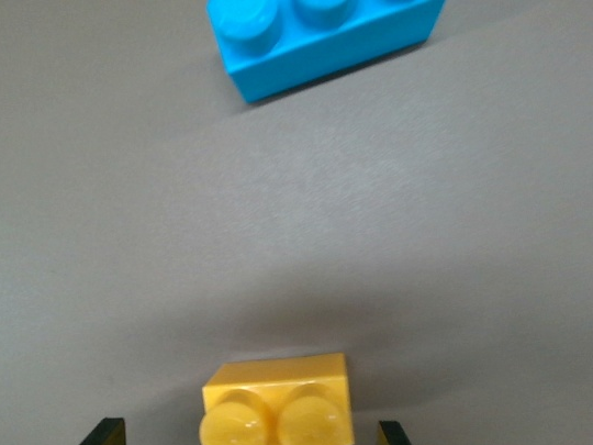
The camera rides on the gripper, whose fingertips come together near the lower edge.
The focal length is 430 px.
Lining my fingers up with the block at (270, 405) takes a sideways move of 0.6 cm right.
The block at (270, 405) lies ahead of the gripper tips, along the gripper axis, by 1.4 cm.
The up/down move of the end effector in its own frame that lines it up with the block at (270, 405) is 0.4 cm up.
